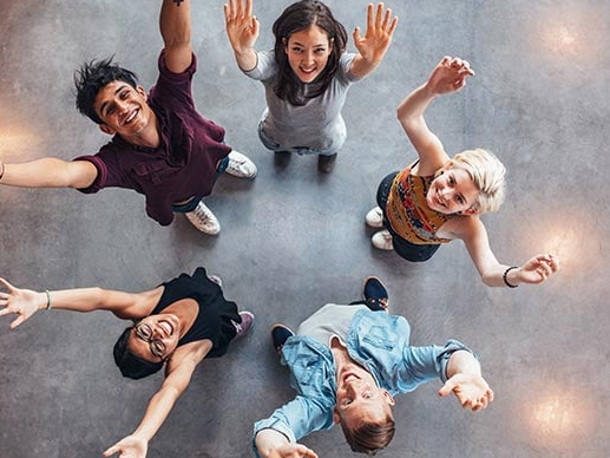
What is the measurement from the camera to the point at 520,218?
4.23 meters

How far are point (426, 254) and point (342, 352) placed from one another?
77 centimetres

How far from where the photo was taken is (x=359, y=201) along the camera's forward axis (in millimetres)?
4257

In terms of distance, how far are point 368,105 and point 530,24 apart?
1.28 m

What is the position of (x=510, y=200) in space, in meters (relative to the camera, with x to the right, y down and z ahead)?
(1.36, -0.19, 4.24)

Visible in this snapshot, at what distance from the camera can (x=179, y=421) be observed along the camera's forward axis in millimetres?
3948

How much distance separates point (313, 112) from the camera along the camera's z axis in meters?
3.22

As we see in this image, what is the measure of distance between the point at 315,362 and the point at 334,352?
13cm

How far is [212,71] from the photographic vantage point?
4.35m

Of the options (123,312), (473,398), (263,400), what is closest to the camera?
(473,398)

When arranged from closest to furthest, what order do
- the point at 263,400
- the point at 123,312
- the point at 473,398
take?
the point at 473,398, the point at 123,312, the point at 263,400

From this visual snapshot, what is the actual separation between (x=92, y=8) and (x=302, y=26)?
2.27 meters

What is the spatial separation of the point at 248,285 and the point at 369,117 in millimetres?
1393

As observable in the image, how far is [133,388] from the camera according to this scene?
3996 millimetres

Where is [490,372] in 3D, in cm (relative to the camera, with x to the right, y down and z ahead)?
(117, 91, 406)

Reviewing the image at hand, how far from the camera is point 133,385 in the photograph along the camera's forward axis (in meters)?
4.00

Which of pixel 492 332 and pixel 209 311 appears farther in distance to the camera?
pixel 492 332

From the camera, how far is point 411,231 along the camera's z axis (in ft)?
10.8

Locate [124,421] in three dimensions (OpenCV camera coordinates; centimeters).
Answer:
(-113, 121, 396)

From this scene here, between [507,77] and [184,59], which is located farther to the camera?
[507,77]

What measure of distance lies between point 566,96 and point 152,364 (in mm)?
3245

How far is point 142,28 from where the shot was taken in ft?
14.4

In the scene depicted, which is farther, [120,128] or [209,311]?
[209,311]
